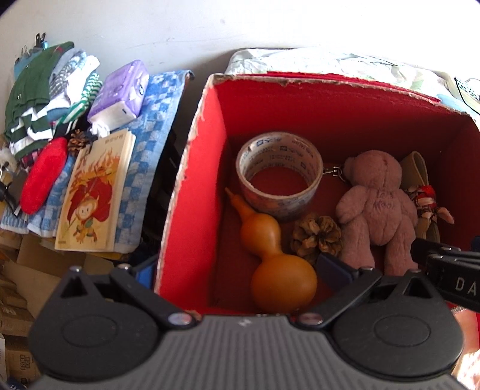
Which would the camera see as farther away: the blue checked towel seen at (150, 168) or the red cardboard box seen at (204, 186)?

the blue checked towel

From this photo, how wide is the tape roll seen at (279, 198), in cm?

approximately 8.2 cm

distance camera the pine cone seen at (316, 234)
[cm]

approximately 19.6 cm

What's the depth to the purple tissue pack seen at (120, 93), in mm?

approximately 325 mm

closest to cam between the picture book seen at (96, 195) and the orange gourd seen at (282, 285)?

the orange gourd

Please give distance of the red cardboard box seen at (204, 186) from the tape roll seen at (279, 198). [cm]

approximately 6.5 cm

